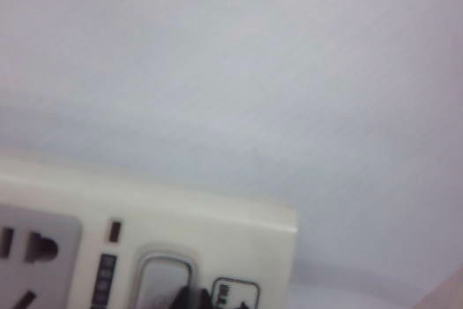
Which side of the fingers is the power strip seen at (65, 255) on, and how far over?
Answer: Left: 0.03 meters.
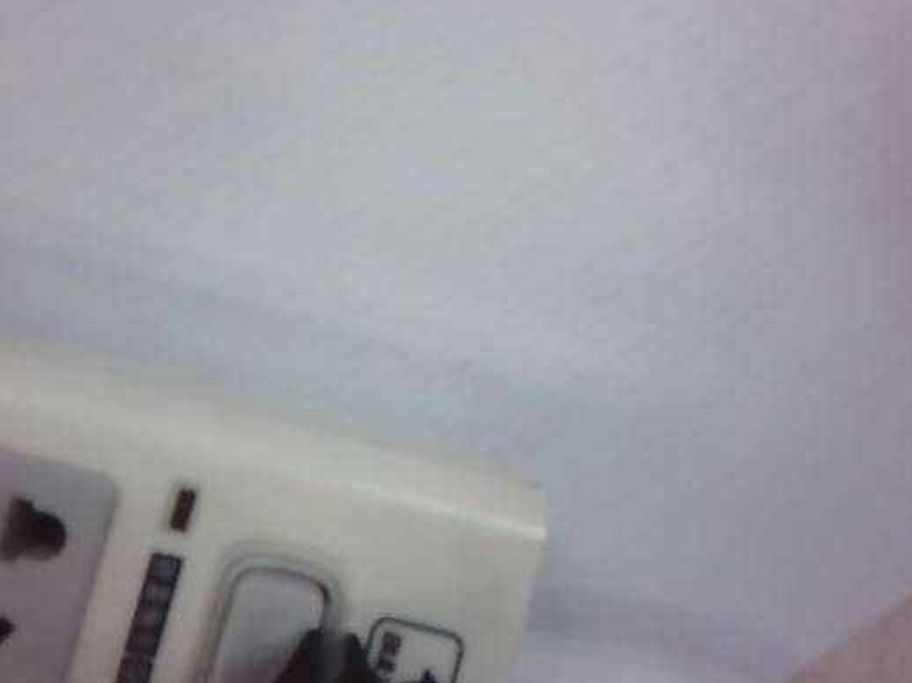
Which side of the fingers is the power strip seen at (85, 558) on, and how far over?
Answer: Left: 0.03 meters.
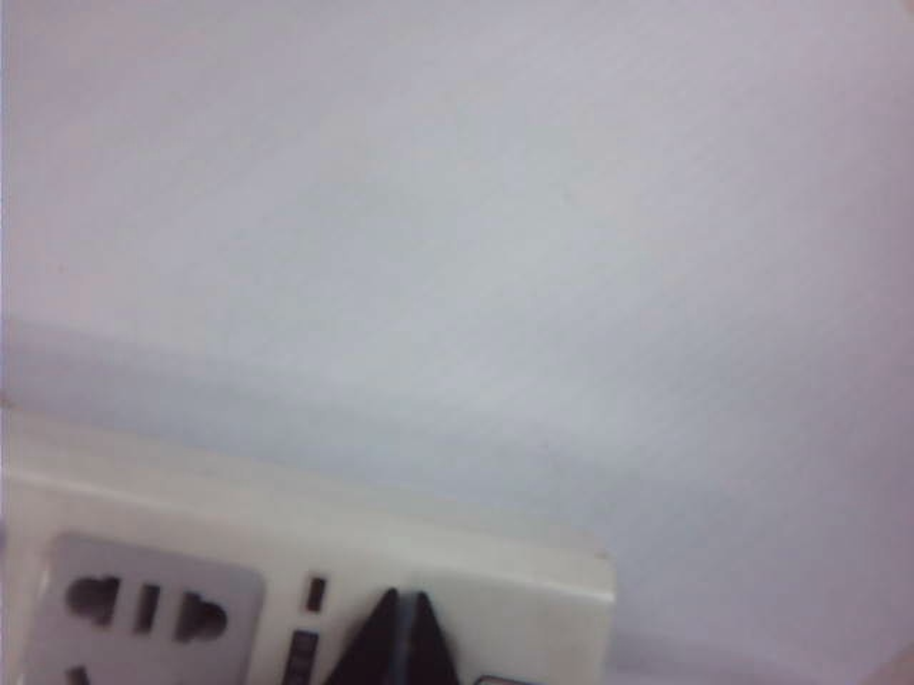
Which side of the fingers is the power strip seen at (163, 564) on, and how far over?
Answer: Left: 0.04 meters.
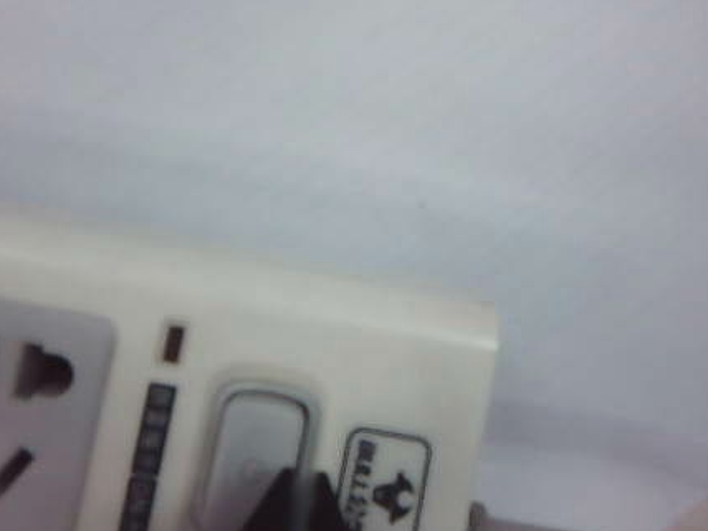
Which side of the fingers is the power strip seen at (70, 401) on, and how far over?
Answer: Left: 0.03 meters.
